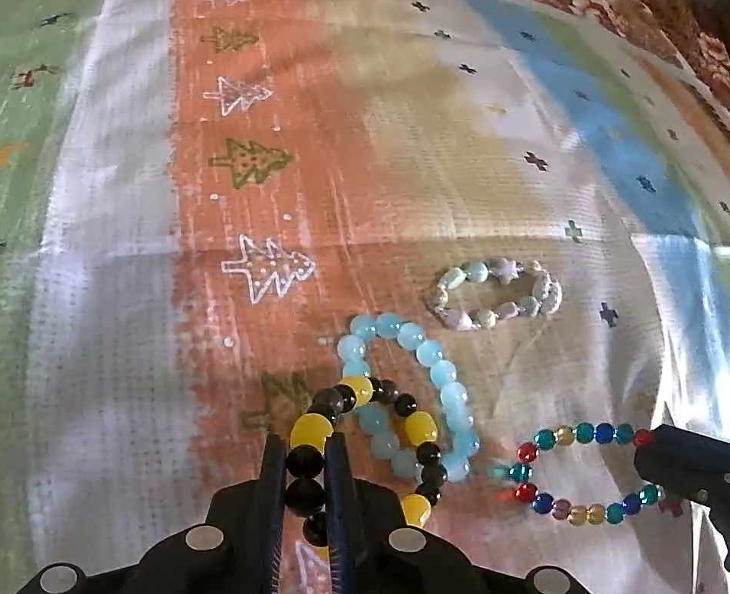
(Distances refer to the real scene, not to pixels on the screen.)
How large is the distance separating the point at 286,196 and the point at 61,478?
167 mm

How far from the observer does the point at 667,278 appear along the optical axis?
0.291 m

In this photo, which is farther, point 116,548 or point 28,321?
point 28,321

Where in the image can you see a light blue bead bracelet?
(424,355)

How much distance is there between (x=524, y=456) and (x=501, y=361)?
46 millimetres

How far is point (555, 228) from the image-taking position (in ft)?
0.905

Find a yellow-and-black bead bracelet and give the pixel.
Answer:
(417, 427)

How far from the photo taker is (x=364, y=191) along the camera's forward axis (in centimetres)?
24.7

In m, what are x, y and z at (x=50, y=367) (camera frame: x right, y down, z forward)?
(-0.121, 0.025, 0.151)

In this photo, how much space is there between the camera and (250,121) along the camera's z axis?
255 mm

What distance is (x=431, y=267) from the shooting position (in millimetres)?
233

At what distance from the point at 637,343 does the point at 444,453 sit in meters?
0.153

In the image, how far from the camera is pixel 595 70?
1.581 feet

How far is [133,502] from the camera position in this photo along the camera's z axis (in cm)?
13.7

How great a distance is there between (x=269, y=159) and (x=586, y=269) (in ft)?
0.642

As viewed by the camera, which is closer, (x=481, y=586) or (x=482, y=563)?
(x=481, y=586)

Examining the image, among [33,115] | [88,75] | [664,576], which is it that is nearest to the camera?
[664,576]

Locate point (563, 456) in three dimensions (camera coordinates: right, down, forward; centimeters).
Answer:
(9.7, 7.3, 20.1)

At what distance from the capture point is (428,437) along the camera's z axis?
17.9 centimetres
